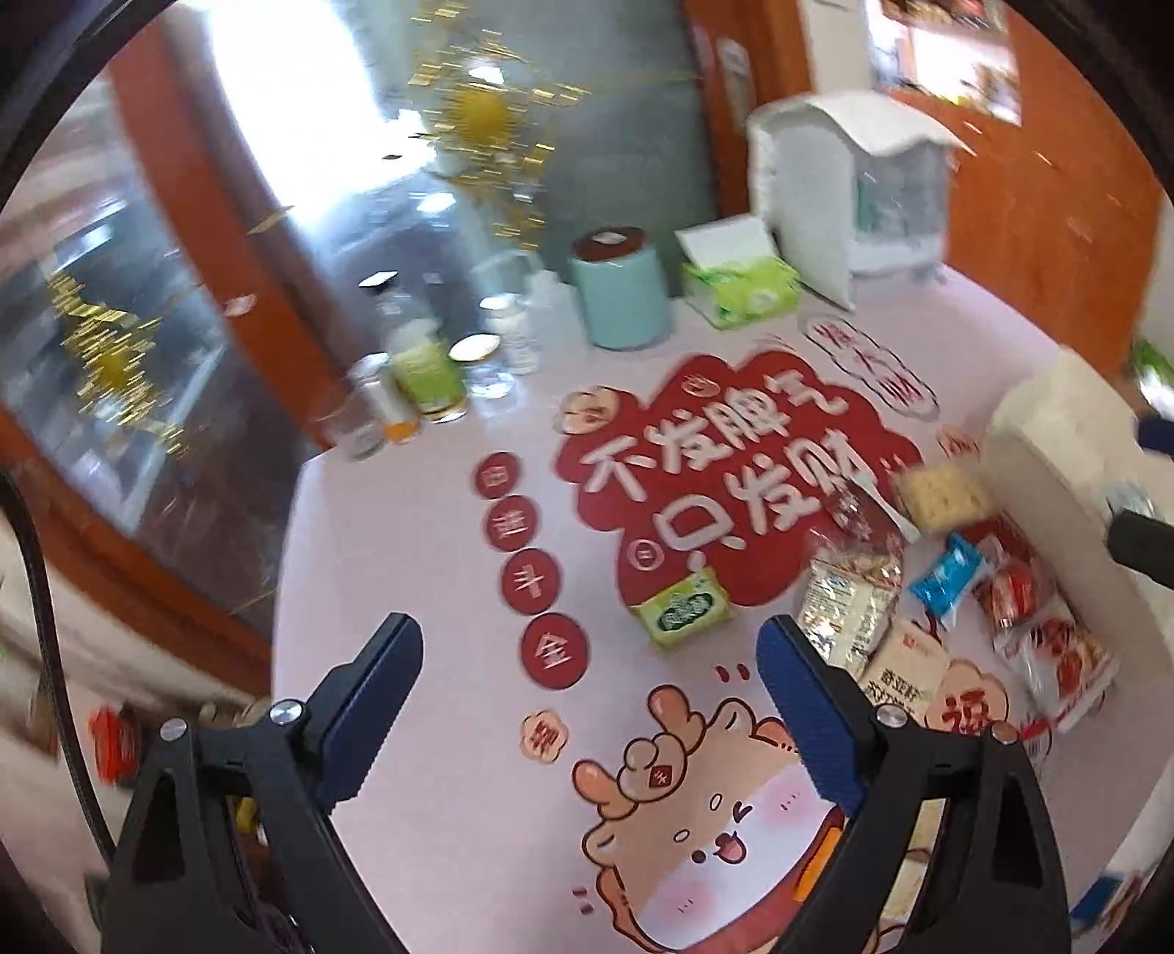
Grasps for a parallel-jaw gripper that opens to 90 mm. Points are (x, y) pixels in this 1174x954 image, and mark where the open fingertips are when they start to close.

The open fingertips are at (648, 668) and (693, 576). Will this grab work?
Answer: No

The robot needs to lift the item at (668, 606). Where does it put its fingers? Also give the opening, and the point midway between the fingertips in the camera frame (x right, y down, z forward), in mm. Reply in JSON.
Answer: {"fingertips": [[669, 580], [707, 646]], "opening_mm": 61, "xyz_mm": [77, 85, 320]}

